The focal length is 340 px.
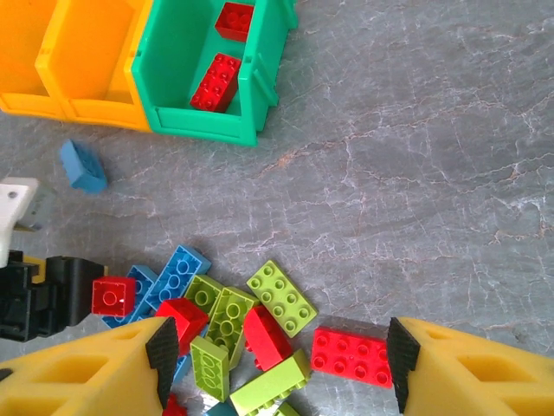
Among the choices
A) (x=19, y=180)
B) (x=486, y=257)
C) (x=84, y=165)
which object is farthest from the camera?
(x=84, y=165)

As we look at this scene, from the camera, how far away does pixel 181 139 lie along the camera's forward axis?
377 millimetres

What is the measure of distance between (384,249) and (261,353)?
134mm

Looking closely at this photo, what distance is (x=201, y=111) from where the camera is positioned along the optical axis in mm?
320

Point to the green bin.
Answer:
(174, 61)

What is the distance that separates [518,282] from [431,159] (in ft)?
0.38

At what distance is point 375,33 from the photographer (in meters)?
0.33

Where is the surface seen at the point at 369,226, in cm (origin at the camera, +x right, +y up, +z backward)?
(7.8, -1.9, -29.8)

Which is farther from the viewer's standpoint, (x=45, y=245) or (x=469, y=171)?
(x=45, y=245)

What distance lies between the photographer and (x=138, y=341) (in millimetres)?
74

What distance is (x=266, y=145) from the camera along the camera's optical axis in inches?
13.56

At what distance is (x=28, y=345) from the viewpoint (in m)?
0.39

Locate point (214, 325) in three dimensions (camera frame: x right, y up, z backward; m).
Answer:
(-0.060, -0.108, -0.303)

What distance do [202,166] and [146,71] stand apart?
0.345ft

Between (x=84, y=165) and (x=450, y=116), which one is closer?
(x=450, y=116)

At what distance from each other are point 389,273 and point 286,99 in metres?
0.20

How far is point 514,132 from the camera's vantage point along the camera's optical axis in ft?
0.91

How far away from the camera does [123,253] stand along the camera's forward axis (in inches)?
14.60
